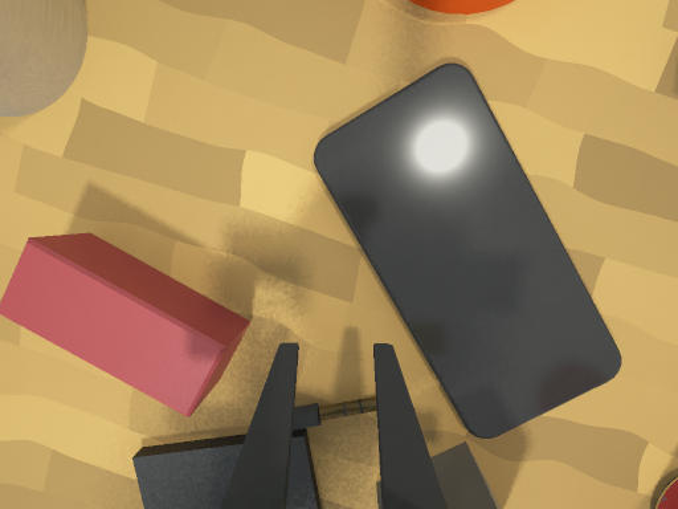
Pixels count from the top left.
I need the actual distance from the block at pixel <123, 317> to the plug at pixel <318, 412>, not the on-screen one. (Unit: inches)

roughly 3.7 in

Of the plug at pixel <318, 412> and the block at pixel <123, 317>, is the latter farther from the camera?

no

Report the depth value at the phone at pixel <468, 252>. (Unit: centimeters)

roughly 16.1 cm

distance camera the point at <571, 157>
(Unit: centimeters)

roughly 16.2 cm

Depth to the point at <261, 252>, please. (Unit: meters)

roughly 0.174 m

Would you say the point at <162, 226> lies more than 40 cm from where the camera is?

no

